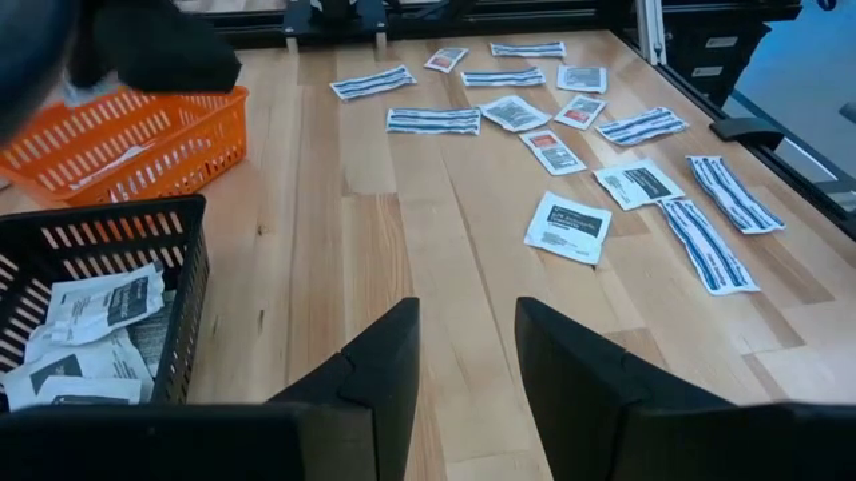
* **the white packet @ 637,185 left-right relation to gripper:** Right.
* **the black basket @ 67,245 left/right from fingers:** 8.9 inches left.
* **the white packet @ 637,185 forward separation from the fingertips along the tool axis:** 9.9 inches.
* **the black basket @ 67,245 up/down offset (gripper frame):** 1.3 inches down.
